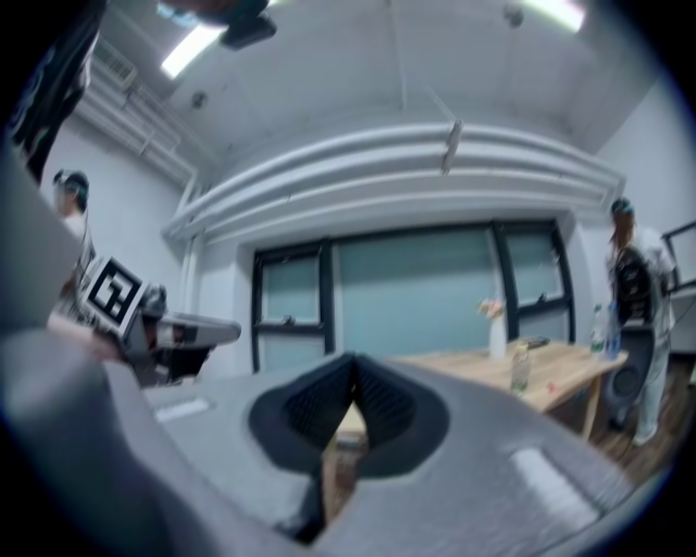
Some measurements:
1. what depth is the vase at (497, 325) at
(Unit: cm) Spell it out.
seventy-one centimetres
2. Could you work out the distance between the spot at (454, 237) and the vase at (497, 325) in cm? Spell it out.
ninety-eight centimetres
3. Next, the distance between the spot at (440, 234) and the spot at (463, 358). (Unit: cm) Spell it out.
one hundred thirteen centimetres
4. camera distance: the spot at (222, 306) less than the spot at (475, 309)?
no
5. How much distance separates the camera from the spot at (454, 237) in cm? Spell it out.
one hundred forty-two centimetres
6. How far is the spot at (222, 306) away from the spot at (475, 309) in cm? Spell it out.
two hundred fifty-two centimetres
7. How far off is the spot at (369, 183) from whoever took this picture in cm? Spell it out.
one hundred nineteen centimetres
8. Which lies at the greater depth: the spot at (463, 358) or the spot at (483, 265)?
the spot at (483, 265)
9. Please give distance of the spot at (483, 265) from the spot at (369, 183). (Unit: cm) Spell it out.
one hundred thirty centimetres
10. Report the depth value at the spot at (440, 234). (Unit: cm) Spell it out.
one hundred forty-six centimetres
